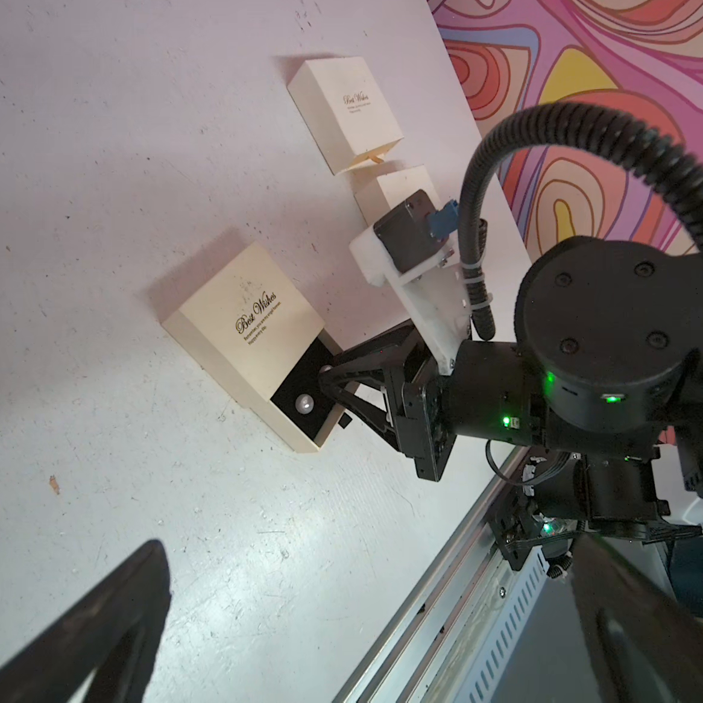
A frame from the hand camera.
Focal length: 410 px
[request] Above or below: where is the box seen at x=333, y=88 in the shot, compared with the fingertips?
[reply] above
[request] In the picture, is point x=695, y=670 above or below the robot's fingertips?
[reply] below
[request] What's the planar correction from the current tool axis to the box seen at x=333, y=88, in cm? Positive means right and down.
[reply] (-3.0, -10.9)
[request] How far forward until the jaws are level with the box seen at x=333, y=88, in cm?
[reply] 38.0
